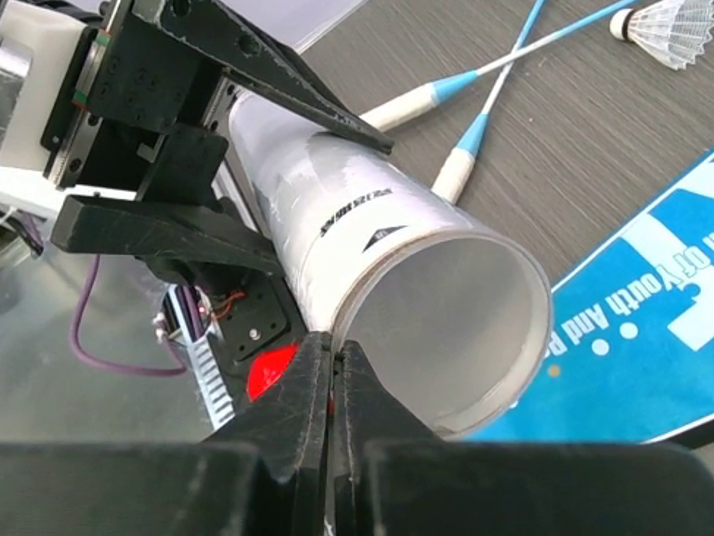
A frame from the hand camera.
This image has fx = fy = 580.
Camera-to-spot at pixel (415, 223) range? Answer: Approx. 6.0 inches
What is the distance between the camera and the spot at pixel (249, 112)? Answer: Approx. 12.9 inches
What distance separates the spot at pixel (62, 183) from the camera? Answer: Approx. 8.9 inches
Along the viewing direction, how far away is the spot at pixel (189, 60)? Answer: Approx. 9.5 inches
